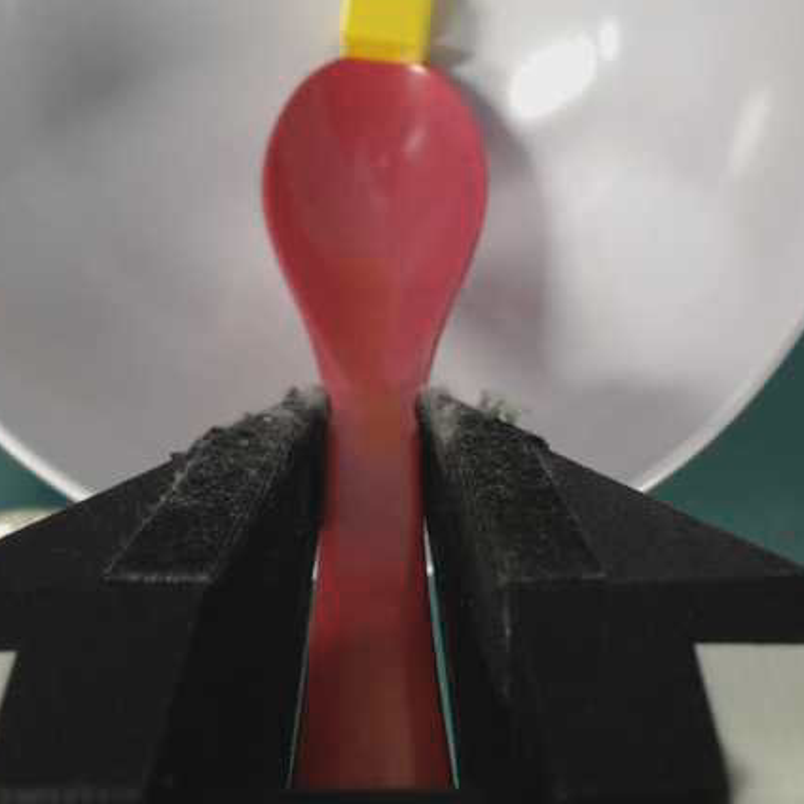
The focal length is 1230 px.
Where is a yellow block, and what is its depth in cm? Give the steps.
Position in the image: (387, 12)
Edge pixels: (341, 11), (431, 21)
Apparent span = √((431 - 341)² + (21 - 11)²) = 91 px
Real span ≈ 1.5 cm
Distance = focal length × real span / apparent span = 1230 × 1.5 / 91 = 20.3 cm
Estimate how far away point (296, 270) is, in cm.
18.0
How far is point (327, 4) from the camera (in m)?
0.22
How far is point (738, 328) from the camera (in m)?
0.18
